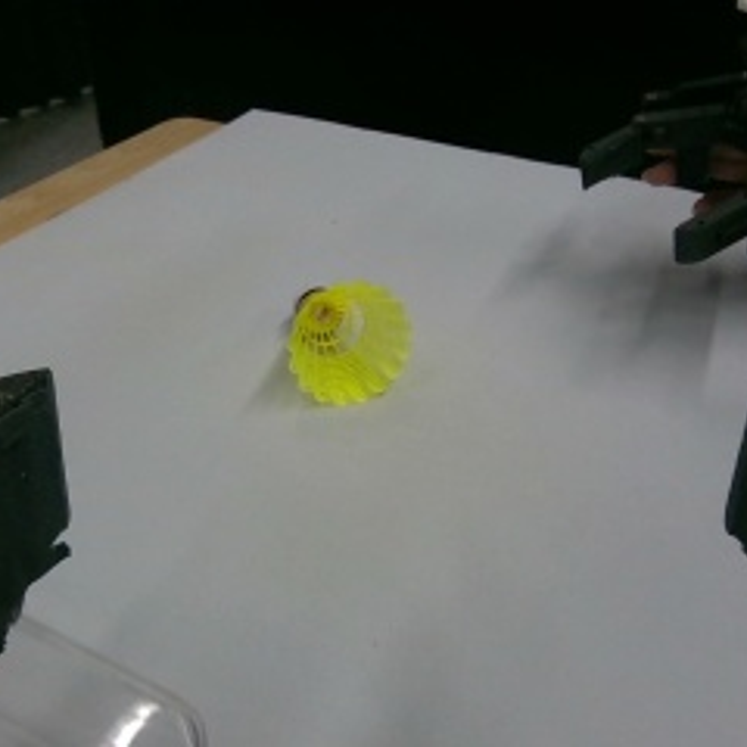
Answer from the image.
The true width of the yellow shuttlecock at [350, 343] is 61 mm.
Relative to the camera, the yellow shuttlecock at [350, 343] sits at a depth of 349 mm.
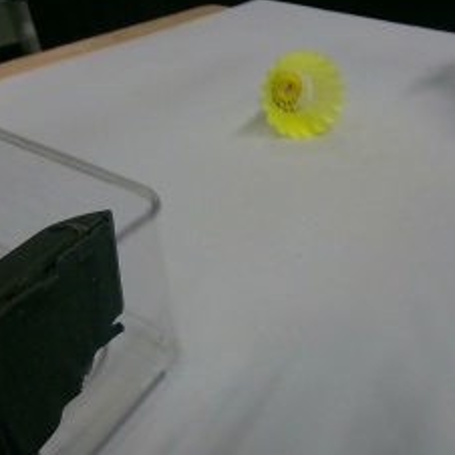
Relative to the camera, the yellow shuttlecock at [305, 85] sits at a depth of 333 mm.
